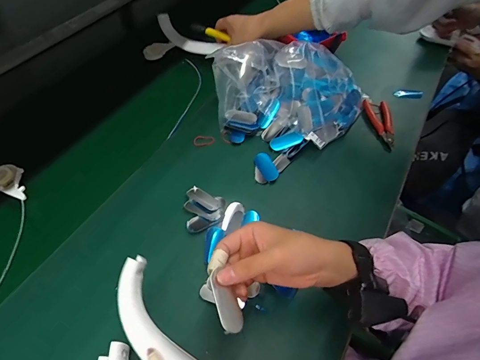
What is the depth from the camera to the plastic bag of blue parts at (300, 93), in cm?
59.1
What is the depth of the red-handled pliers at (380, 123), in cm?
63.3
